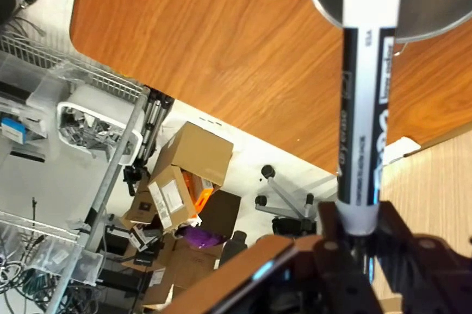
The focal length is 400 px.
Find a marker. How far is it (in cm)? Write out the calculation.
Location: (355, 195)
Opposite edges: (341, 110), (387, 111)
Apparent size = √((387 - 341)² + (111 - 110)²) = 46 px
True size ≈ 1.5 cm
Depth = focal length · true size / apparent size = 400 · 1.5 / 46 = 13.0 cm
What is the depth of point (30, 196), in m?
1.710
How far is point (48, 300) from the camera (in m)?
1.279
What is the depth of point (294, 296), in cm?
12.3
